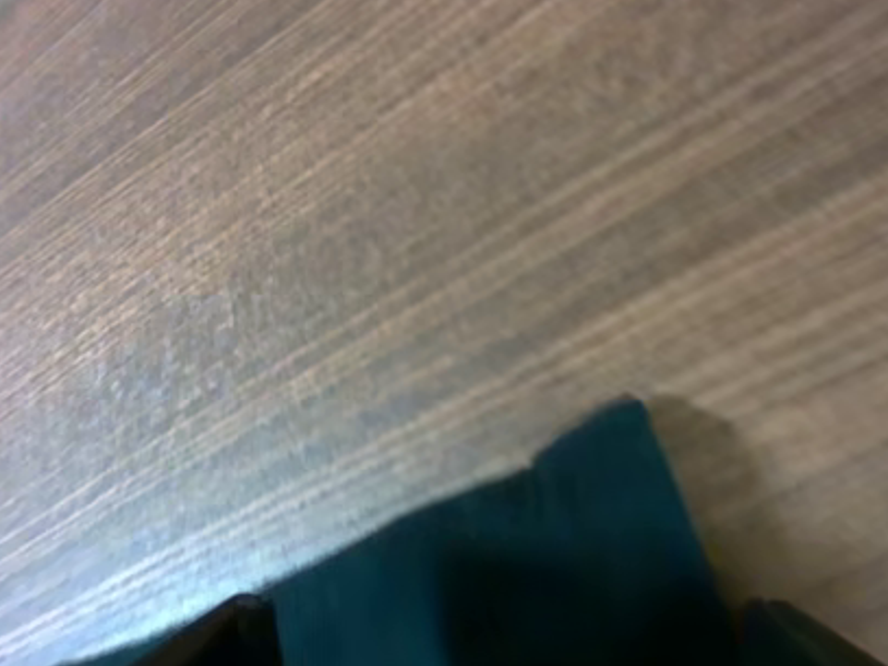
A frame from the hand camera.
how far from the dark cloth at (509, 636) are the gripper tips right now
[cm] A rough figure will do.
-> 2 cm.
